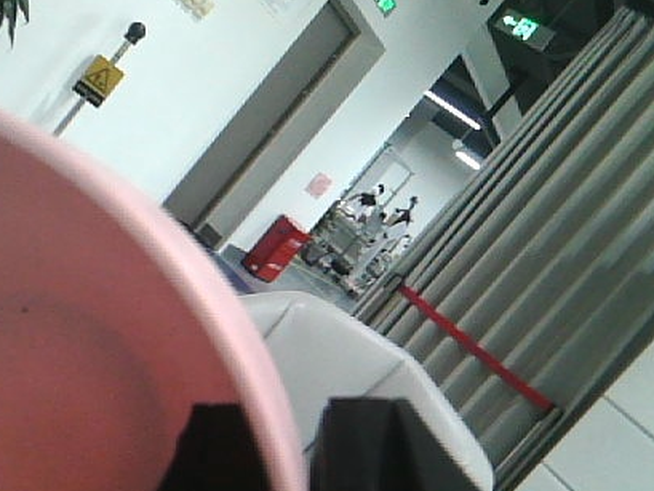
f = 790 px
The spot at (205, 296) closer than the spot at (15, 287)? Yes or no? yes
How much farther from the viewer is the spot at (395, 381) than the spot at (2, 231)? Roughly 87.3 centimetres.
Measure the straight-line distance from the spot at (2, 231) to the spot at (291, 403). It's about 87.3 centimetres.
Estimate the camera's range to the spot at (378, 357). 102.0 centimetres, roughly.
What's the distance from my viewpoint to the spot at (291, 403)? Looks like 98.7 centimetres.
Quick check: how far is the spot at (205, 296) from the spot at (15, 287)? ~6.7 centimetres
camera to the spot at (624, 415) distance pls I'd estimate 281.2 centimetres.
